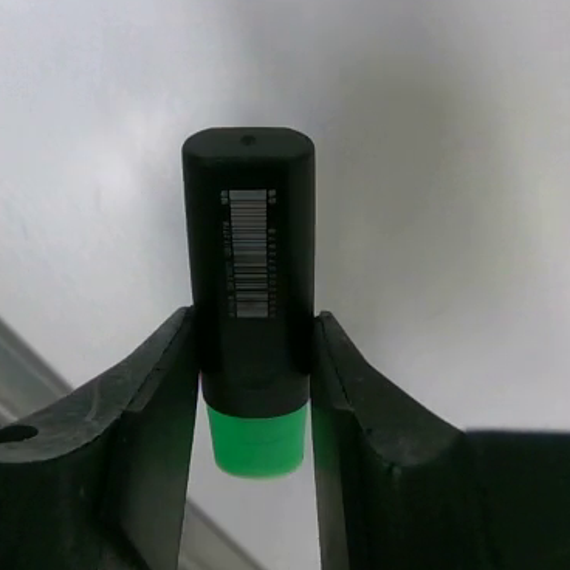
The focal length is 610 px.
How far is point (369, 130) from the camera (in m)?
0.17
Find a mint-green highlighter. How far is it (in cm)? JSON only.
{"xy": [250, 178], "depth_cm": 11.6}
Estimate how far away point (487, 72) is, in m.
0.16
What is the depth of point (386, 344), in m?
0.22
